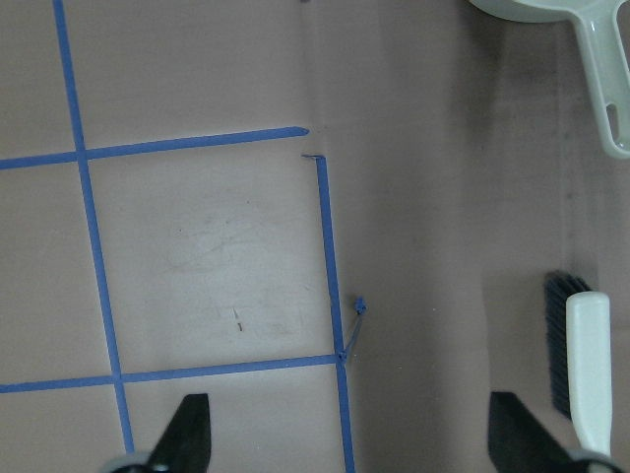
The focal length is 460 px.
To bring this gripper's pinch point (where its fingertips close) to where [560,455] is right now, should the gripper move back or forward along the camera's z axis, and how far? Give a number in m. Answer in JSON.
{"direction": "back", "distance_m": 0.049}

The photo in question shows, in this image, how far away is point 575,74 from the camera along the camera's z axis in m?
0.445

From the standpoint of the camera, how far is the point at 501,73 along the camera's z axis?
446 millimetres

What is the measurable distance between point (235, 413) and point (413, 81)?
0.392m

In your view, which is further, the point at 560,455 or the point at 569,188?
the point at 569,188

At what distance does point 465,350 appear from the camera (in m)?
0.481

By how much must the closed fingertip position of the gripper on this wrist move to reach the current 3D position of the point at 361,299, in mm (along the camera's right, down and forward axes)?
(34, 6, 316)

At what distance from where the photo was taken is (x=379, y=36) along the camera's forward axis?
17.47 inches

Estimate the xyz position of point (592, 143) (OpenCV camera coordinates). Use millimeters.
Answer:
(273, -94, 453)

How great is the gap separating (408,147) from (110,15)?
1.048 feet

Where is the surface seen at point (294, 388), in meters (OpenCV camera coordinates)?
(-0.024, 0.161, 0.490)

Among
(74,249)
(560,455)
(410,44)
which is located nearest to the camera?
(560,455)

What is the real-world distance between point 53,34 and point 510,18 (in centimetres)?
44.4

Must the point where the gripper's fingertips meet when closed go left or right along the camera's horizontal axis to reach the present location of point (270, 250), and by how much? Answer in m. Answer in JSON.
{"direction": "left", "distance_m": 0.062}

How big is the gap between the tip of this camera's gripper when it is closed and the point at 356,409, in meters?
0.356

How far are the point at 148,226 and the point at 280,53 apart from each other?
0.219m

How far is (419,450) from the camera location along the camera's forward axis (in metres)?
0.496

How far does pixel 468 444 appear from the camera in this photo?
49.4 cm

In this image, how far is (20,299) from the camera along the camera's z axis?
19.01 inches

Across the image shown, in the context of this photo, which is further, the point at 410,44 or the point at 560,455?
the point at 410,44

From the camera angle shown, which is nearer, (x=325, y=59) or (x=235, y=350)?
(x=325, y=59)

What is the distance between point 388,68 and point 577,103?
189 millimetres

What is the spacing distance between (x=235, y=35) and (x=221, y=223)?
0.605 feet

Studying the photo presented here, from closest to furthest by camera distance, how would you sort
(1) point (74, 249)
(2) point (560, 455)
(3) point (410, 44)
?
(2) point (560, 455)
(3) point (410, 44)
(1) point (74, 249)

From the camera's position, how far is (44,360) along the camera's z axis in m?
0.491

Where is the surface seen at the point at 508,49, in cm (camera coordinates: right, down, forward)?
(18.5, -18.3, 44.3)

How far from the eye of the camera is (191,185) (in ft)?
1.526
